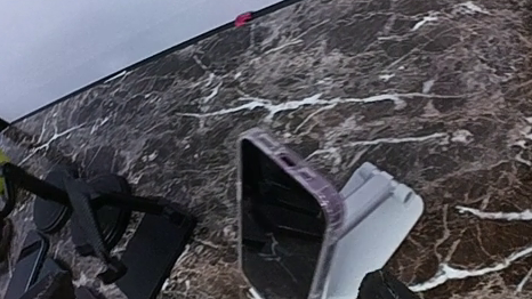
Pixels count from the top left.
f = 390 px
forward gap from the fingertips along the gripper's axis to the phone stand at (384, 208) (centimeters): 12.9
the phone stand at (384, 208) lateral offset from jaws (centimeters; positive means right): 11.7
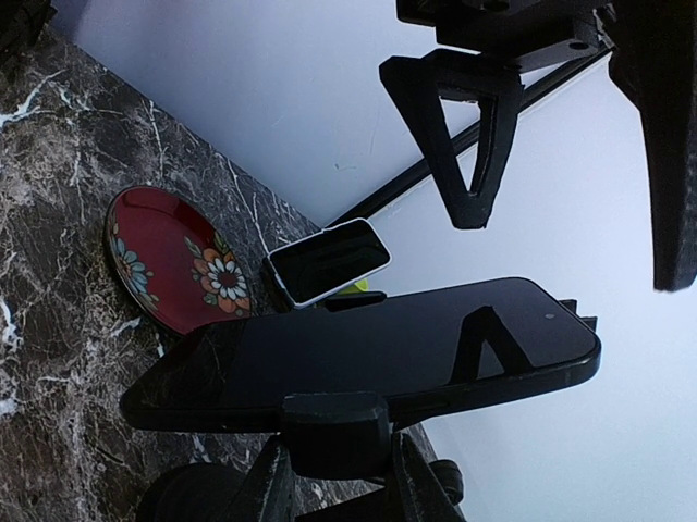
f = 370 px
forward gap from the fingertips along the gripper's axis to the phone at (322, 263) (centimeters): 33.6
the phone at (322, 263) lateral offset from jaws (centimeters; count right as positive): -2.0
